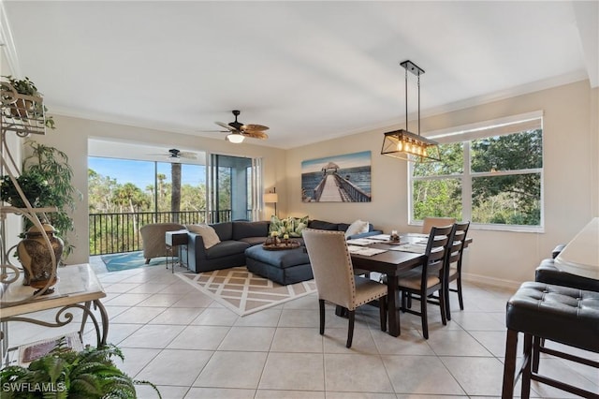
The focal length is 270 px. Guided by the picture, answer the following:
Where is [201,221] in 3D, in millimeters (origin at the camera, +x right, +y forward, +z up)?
(-2905, 7922, -653)

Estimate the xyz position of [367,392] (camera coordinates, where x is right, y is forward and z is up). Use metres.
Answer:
(0.43, 1.68, -1.22)

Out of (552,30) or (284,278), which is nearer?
(552,30)

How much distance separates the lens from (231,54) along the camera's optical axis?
2.66 metres

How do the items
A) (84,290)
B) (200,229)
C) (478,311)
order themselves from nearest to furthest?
(84,290)
(478,311)
(200,229)

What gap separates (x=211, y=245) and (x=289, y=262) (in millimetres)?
1620

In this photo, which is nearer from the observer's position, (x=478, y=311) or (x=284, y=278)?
(x=478, y=311)

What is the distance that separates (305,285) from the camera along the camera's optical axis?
3.75 metres

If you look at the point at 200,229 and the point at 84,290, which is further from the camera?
the point at 200,229

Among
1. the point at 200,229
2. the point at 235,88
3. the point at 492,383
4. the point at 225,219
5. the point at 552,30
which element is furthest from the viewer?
the point at 225,219

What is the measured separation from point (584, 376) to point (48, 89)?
6075 millimetres

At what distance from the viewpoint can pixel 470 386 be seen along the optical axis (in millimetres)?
1729

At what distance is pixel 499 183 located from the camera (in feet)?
12.2

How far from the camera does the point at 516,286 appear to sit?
139 inches

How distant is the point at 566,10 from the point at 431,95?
1664 millimetres

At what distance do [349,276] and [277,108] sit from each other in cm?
300

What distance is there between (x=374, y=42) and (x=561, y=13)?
55.1 inches

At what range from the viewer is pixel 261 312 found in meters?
2.87

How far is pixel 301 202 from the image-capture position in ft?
21.9

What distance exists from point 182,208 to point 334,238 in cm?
684

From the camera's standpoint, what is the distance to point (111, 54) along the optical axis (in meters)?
2.66

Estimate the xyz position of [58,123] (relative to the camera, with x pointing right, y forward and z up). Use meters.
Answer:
(-3.81, 4.21, 1.20)

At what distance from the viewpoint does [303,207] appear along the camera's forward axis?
664 cm
